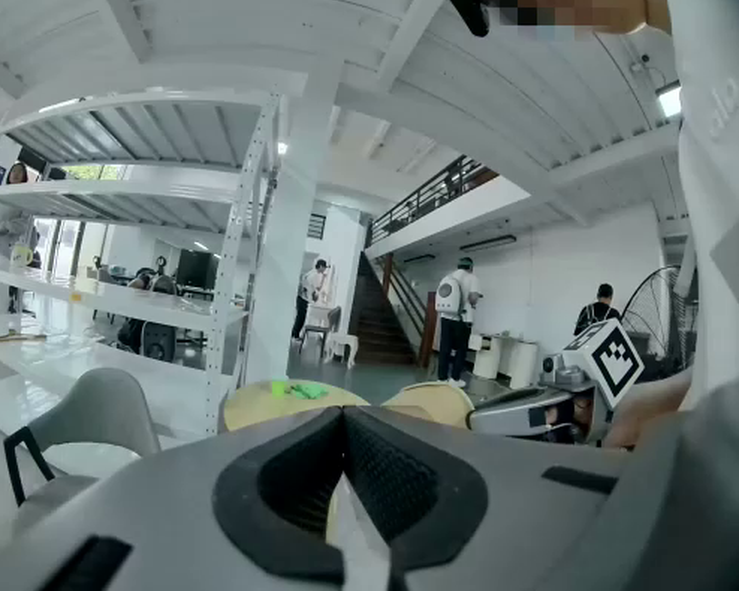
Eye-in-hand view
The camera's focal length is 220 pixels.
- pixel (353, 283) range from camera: 10.6 feet
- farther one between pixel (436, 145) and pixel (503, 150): pixel (436, 145)
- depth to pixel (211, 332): 1.9 feet
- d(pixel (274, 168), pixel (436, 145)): 18.4 feet
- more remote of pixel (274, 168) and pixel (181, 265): pixel (181, 265)
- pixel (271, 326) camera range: 3.5 feet
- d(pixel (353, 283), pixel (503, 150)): 7.8 feet
